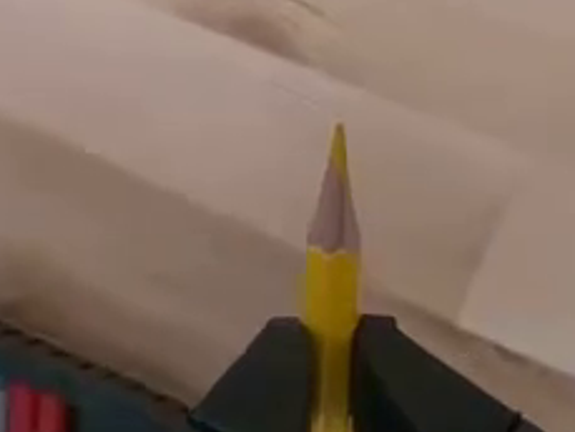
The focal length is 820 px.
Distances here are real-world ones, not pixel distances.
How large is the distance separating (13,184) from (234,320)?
0.229 ft

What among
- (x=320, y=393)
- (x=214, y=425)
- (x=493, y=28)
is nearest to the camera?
(x=214, y=425)

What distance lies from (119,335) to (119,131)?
54 mm

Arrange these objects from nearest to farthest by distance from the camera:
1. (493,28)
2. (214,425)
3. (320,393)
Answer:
(214,425)
(320,393)
(493,28)

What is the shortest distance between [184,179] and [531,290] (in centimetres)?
9.1

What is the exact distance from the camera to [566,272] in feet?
0.661

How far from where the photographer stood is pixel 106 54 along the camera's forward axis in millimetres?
211

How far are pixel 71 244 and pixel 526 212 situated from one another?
0.384ft

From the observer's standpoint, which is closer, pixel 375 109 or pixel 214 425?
pixel 214 425

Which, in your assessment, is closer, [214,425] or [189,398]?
[214,425]

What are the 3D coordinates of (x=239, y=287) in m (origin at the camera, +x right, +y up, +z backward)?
(-0.013, -0.018, -0.211)

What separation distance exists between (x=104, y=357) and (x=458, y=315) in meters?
0.093

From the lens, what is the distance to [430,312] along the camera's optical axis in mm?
206

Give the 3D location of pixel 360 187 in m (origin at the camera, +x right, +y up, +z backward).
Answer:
(0.018, 0.007, -0.206)

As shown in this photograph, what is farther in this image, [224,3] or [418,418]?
[224,3]

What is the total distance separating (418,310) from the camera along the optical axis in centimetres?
20.6

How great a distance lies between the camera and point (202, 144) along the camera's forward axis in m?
0.210

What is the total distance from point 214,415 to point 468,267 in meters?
0.139

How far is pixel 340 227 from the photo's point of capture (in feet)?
0.348

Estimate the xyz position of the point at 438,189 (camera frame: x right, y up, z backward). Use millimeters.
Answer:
(37, 7, -203)

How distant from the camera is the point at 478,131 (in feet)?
0.660

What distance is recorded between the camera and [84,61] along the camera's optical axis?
8.34 inches

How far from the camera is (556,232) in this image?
0.201 m
